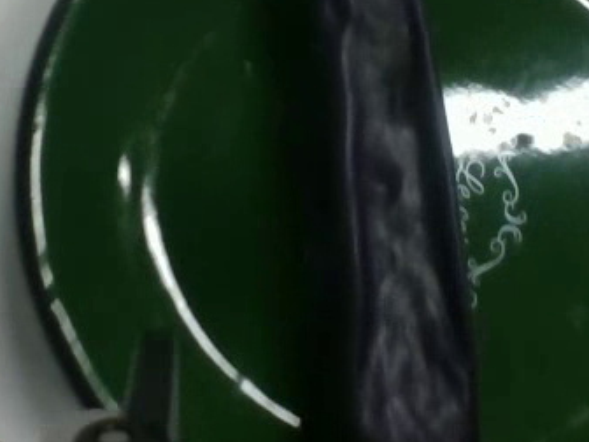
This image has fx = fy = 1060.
(1) Distance from camera: which is greater, pixel (344, 293) or pixel (265, 76)?
Solution: Pixel (265, 76)
(2) Could you estimate how far pixel (78, 397) is from the camera, in cm? A rough figure will do.
Solution: Roughly 27 centimeters
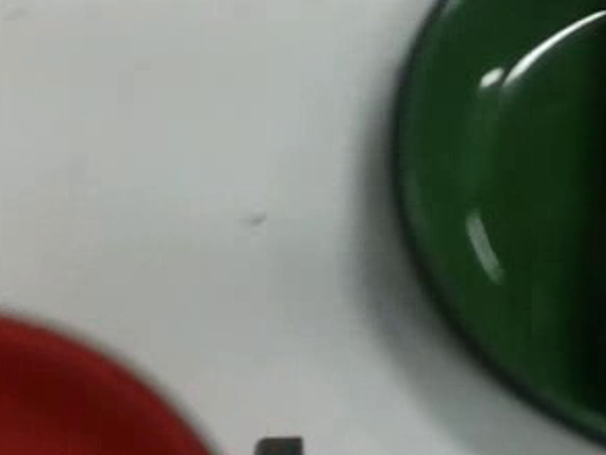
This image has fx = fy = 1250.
(3) Distance from camera: which is greater, pixel (528, 400) or pixel (160, 98)?
Solution: Pixel (160, 98)
(4) Could you estimate how far pixel (600, 46) is from the camera, in cm? A rough figure will do.
Solution: Roughly 45 centimeters
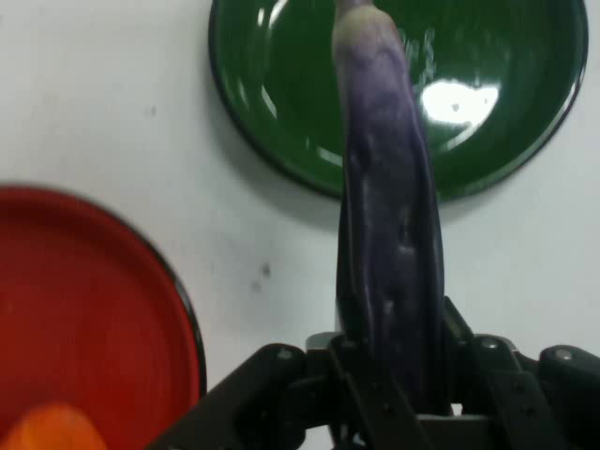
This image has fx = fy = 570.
(5) Distance from camera: which is greater, pixel (29, 77) or pixel (376, 68)?
Solution: Pixel (29, 77)
(6) Could you estimate how far pixel (553, 24) is from the camera, in cm? A rough figure will do.
Solution: Roughly 36 centimeters
